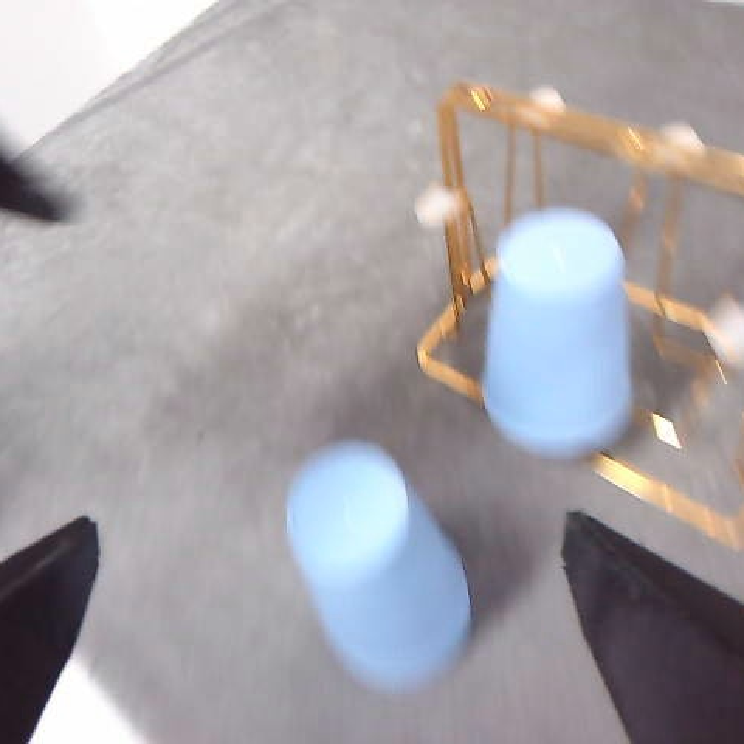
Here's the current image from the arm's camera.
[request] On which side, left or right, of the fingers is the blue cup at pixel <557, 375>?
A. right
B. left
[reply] A. right
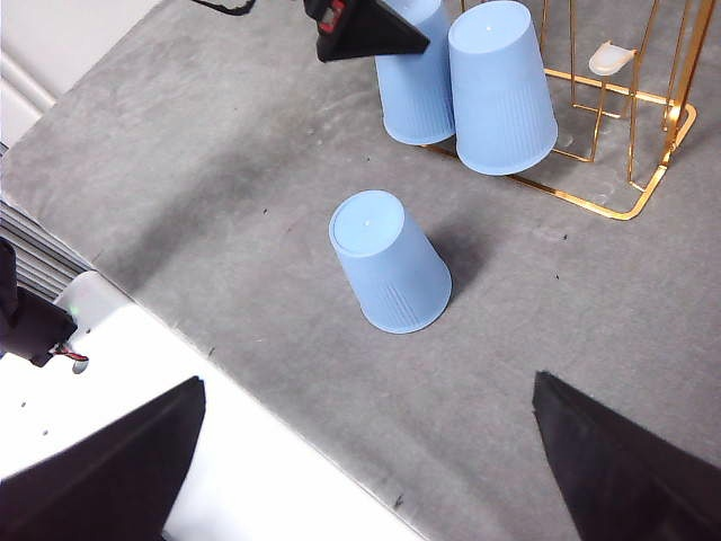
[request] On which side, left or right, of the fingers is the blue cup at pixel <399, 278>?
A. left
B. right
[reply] B. right
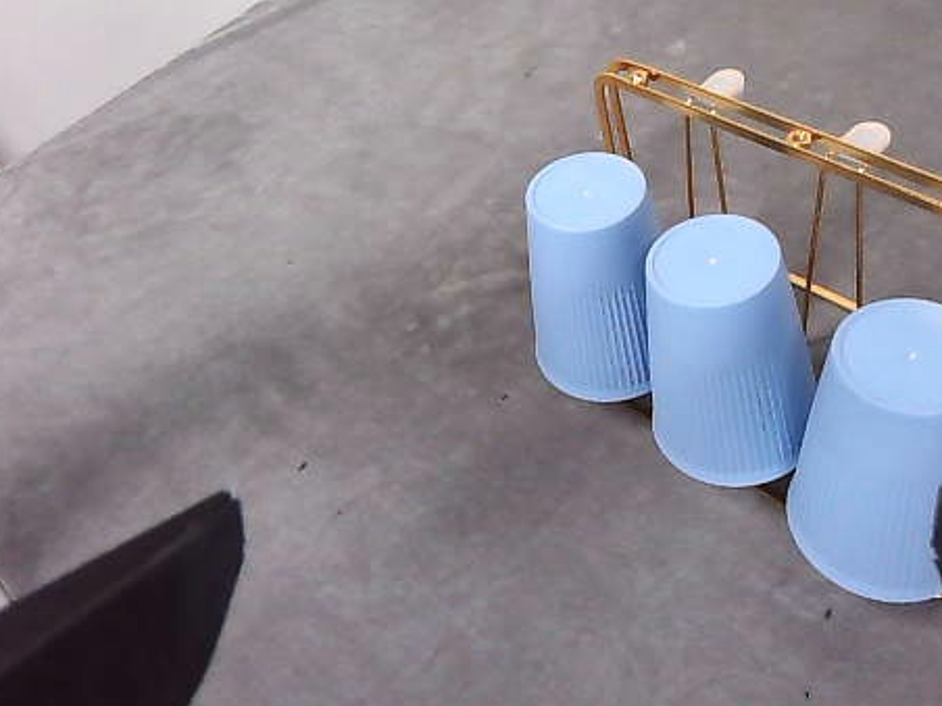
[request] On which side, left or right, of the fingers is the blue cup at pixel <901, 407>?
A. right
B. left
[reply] A. right
